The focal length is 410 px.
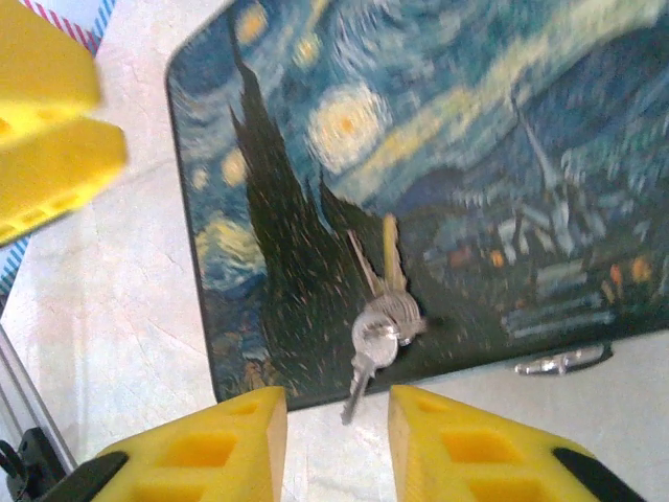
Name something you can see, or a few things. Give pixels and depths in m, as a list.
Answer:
- box (502, 126): 0.118 m

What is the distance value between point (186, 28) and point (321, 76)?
0.258 m

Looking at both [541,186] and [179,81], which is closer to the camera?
[541,186]

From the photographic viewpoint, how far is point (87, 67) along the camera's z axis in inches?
3.91

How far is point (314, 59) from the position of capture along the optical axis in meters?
0.158

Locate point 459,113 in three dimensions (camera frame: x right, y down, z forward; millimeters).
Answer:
(40, -43, 125)

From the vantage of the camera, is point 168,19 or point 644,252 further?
point 168,19

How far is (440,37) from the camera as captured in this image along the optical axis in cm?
13.2

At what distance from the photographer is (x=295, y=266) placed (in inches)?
6.00

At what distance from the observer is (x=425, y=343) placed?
4.84 inches

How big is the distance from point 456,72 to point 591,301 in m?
0.078

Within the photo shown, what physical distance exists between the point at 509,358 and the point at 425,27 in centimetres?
10.7

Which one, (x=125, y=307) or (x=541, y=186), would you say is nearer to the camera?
(x=541, y=186)

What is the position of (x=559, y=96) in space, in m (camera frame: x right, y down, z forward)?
(0.063, -0.042, 0.111)

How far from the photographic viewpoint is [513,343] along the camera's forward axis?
11.0 centimetres

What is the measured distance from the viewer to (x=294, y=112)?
6.35 inches

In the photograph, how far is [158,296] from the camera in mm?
327
